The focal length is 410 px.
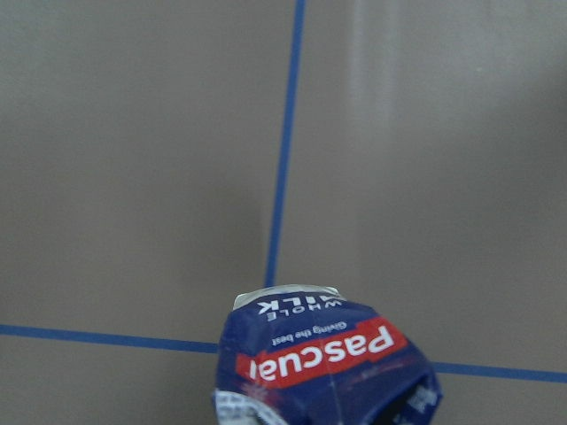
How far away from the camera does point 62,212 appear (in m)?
0.40

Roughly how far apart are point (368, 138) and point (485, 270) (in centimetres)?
17.4

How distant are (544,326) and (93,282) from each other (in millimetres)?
442

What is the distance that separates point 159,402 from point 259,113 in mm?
289

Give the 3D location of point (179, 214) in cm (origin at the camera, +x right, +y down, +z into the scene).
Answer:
(-10.0, 0.0, 39.7)

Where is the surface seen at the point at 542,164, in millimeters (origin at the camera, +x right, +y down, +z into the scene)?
(259, -50, 411)

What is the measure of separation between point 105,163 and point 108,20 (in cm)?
14.3

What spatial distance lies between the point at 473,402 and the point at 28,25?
1.874 ft

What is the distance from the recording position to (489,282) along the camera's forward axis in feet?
1.33

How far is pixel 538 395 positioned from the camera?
0.40m

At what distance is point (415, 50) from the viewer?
1.359 feet

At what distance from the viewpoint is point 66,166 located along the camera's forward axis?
0.40 metres

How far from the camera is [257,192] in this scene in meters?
0.40

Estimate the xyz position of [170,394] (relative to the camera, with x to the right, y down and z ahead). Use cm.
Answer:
(-10.5, 16.7, 38.1)

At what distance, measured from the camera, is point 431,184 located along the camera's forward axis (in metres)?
0.41

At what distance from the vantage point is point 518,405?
39.6 centimetres

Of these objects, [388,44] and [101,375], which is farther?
[388,44]

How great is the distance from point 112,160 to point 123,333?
0.544 feet

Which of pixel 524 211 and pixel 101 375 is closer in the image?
pixel 101 375

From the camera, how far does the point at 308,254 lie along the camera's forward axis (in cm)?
39.9
